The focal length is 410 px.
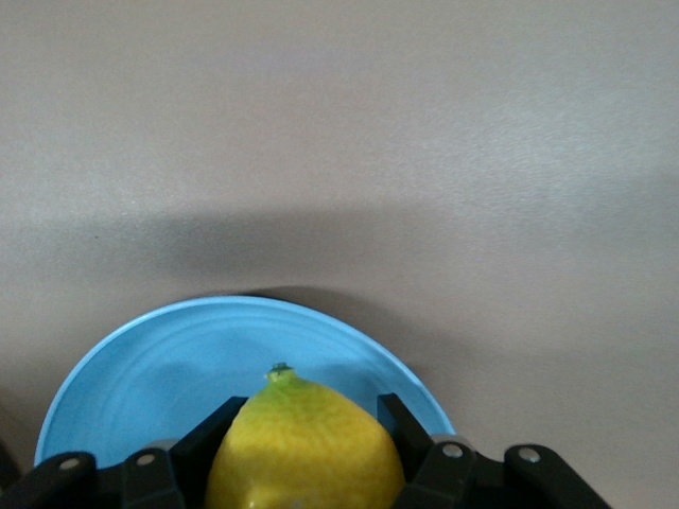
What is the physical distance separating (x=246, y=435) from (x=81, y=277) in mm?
142

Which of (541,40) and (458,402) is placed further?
(458,402)

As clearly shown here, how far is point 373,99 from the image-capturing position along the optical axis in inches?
7.10

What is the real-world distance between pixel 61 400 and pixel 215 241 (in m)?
0.099

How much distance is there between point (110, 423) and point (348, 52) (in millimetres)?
207

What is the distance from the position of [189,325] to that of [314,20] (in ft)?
0.484

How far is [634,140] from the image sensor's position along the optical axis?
0.172m

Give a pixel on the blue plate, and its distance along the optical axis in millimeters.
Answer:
(138, 371), 196 millimeters

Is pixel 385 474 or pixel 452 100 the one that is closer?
pixel 385 474

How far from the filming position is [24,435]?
0.720 ft

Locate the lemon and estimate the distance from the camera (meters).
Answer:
(302, 445), 0.111 meters

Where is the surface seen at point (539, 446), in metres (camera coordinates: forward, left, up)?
(0.108, -0.052, -0.051)

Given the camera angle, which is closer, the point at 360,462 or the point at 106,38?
the point at 360,462

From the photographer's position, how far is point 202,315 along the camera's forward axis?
0.185 m

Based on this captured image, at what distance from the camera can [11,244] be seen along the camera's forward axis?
0.677 ft

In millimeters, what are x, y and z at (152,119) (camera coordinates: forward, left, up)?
(191, 89, 64)

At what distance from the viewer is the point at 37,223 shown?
8.01 inches

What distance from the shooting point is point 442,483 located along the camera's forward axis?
9.6 cm

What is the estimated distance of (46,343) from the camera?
0.693 feet
